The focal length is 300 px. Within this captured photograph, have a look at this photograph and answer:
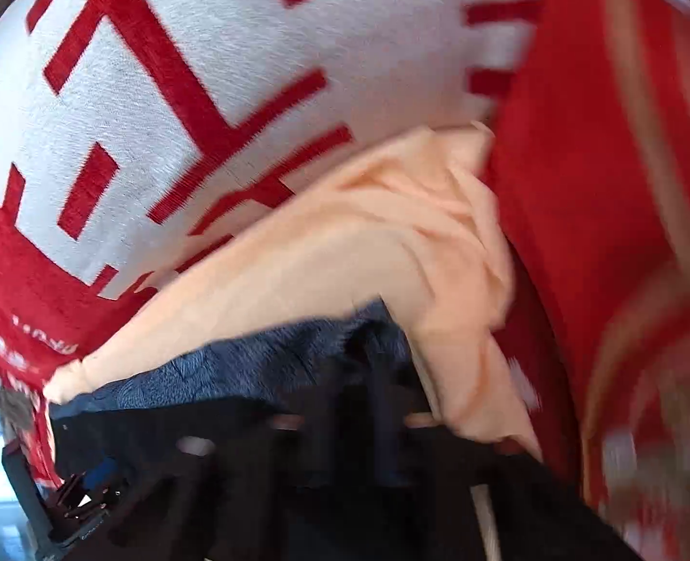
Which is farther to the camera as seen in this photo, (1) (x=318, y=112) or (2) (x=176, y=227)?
(2) (x=176, y=227)

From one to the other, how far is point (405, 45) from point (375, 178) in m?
0.064

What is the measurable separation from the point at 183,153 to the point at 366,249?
9.0 cm

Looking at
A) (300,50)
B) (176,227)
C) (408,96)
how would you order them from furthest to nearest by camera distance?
(176,227) > (408,96) > (300,50)

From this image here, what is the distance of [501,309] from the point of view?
0.337 feet

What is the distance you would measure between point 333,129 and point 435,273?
2.82 inches

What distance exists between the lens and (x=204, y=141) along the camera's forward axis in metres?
0.095

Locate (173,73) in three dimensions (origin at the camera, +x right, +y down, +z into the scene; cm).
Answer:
(-5.5, -6.6, 6.6)

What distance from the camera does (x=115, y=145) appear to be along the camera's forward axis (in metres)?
0.079

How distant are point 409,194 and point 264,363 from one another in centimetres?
10.6

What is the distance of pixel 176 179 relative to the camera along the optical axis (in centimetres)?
10.7

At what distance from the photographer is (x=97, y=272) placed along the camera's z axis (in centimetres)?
13.9

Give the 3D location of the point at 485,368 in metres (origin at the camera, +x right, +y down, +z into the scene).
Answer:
(0.053, 0.033, 0.100)

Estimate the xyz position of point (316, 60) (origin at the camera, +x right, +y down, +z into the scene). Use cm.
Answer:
(-1.0, -7.1, 7.6)

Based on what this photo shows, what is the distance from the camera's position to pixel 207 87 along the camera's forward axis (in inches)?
2.97

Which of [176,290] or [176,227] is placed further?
[176,290]

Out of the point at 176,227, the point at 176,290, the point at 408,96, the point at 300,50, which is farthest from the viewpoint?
the point at 176,290

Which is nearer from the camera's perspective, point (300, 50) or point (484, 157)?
point (300, 50)

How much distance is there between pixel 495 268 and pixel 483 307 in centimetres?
1.7

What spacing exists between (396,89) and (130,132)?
10.0cm

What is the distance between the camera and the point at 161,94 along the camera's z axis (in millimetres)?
70

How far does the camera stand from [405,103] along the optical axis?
0.100 meters

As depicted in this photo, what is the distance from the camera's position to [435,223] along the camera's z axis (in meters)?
0.124
